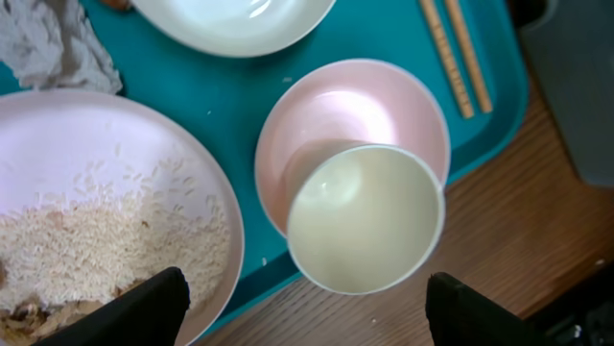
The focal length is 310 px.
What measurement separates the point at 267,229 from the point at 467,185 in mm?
168

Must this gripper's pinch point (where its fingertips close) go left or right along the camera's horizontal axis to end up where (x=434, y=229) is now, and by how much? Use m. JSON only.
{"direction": "right", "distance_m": 0.063}

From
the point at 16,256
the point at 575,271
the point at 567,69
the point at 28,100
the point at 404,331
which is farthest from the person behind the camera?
the point at 575,271

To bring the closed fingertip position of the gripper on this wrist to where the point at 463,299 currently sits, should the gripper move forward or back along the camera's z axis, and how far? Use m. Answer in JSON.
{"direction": "back", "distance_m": 0.020}

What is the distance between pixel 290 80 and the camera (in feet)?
0.69

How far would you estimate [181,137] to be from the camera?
0.621 feet

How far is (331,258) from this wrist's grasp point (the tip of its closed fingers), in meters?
0.07

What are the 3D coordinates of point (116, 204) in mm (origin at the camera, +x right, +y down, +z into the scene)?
(-123, 19, 199)

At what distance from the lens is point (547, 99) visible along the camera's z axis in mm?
255

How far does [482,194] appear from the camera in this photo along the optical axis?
26.3 cm

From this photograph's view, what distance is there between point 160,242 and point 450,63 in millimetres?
240

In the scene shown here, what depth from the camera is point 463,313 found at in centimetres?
7.4

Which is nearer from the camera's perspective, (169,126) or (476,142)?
(169,126)

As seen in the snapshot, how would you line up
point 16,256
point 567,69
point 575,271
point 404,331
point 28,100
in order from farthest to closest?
point 575,271 → point 404,331 → point 567,69 → point 16,256 → point 28,100

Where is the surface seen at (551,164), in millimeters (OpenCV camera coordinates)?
(214, -8, 270)

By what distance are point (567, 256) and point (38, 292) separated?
0.43 meters

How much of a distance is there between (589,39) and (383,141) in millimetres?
150

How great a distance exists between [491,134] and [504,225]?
8.9 centimetres

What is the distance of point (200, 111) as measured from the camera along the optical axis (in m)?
0.20

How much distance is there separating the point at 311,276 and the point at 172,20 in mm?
154

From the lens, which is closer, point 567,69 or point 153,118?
point 153,118

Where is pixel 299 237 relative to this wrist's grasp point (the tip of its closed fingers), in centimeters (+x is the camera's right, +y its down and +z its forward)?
(-0.3, -0.3, 5.5)

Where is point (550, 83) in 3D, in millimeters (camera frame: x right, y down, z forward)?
(193, -72, 244)

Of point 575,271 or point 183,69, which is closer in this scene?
point 183,69

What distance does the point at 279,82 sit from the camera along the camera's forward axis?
20.9 cm

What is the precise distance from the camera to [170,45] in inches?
7.53

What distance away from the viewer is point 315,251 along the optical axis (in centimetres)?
16.1
